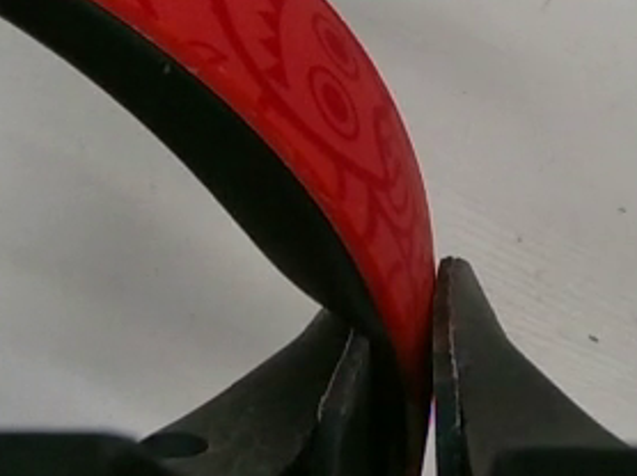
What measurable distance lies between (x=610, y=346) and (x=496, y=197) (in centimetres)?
7.9

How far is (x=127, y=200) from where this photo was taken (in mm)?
394

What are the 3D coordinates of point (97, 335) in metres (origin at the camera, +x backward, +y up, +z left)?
(-0.386, -0.039, 0.089)

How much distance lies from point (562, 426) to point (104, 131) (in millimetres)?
347

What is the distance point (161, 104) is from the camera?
98mm

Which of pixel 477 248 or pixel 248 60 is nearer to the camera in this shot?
pixel 248 60

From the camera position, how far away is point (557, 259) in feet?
1.224

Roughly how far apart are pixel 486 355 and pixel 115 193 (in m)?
0.317

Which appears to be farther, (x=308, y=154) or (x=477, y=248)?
(x=477, y=248)

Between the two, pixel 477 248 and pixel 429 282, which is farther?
pixel 477 248

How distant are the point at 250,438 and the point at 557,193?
320mm

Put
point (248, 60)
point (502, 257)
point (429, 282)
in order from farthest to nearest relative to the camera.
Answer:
point (502, 257)
point (429, 282)
point (248, 60)

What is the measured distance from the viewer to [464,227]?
0.379 meters

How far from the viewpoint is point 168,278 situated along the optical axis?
1.271ft

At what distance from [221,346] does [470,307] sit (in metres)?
0.273

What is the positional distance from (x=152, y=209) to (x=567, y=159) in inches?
7.03

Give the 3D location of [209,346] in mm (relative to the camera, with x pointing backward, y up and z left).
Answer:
(-381, -44, 43)

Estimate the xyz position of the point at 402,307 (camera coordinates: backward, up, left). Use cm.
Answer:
(-11.0, -0.8, -1.0)

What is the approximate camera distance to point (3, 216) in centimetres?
39.8

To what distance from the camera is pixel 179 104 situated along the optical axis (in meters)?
0.097

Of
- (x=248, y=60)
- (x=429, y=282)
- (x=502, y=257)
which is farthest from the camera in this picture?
(x=502, y=257)

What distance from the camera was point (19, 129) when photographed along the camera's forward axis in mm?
404

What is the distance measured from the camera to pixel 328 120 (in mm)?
103
